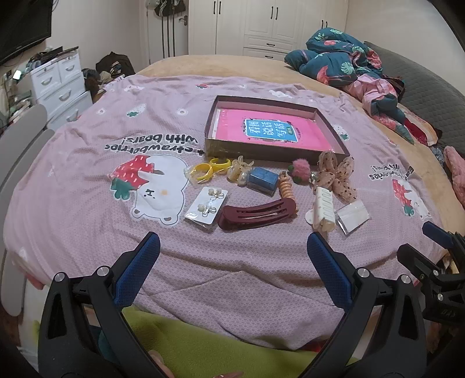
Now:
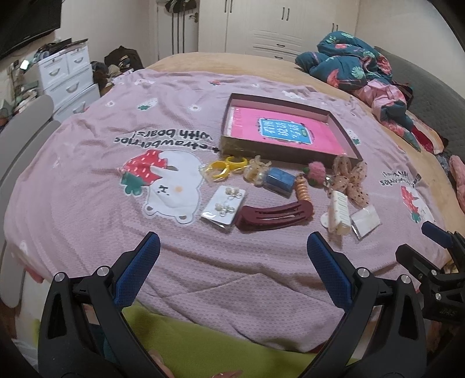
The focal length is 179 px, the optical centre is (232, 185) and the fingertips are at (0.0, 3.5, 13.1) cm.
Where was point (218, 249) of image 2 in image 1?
[201, 248]
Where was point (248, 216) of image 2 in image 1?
[230, 215]
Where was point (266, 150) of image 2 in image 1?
[251, 150]
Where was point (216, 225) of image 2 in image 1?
[198, 225]
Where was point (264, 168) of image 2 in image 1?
[247, 168]
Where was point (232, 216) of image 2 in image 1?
[213, 216]
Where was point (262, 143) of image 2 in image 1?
[247, 143]
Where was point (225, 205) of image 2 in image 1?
[207, 206]
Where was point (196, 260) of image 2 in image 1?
[180, 260]
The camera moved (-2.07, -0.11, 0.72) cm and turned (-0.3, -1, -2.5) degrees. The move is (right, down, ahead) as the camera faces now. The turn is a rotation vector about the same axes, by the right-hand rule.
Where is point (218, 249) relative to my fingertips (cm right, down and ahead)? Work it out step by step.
Same point in image 1: (201, 248)
Lens distortion: too large to triangulate
Estimated depth ≈ 20.0 cm
Right of the camera ≈ -1.6 cm
Down from the camera ≈ 7.4 cm
From the fingertips = (right, down, depth) − fingertips = (-1.6, 7.4, 20.0) − (0.0, 3.5, 13.1) = (-1.6, 3.9, 6.9) cm
If I closed now, would that point be between the fingertips? no
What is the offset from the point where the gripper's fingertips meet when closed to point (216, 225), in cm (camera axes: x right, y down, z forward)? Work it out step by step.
Same point in image 1: (198, 225)
Lens distortion: small
Corrected for the turn = (198, 225) rotated by (0.3, 1, 2.5) degrees = (200, 222)
Shift in x = 200 − 216 = -16 px
Pixels from centre = 200 − 232 = -32 px
Depth = (focal length × move right − pixels from centre × move ahead) / shift = (179 × (-2.07) − (-32) × 0.72) / (-16) = (-370.53 − (-23.04)) / (-16) = -347.49 / (-16) = 21.7 cm
Right of the camera = (x − centre x) × depth / focal length = (216 − 232) × 21.7 / 179 = -1.9 cm
Down from the camera = (y − centre y) × depth / focal length = (225 − 185) × 21.7 / 179 = 4.8 cm
From the fingertips = (right, down, depth) − fingertips = (-1.9, 4.8, 21.7) − (0.0, 3.5, 13.1) = (-1.9, 1.3, 8.6) cm
If I closed now, would that point be between the fingertips? no
